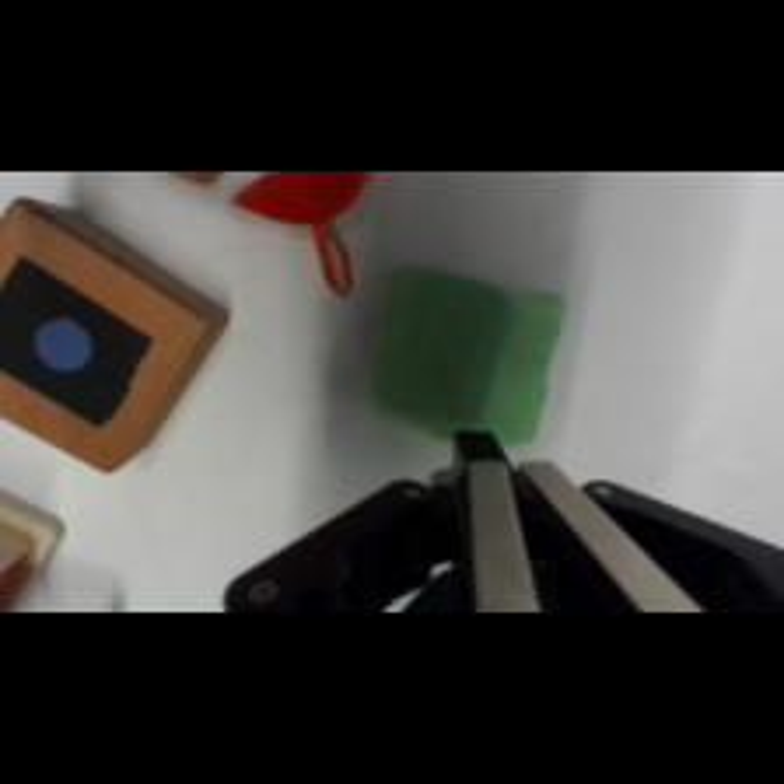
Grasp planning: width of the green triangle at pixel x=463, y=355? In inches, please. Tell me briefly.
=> 3.6 inches, roughly.
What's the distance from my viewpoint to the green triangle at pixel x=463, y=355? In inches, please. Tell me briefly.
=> Looks like 7.7 inches.
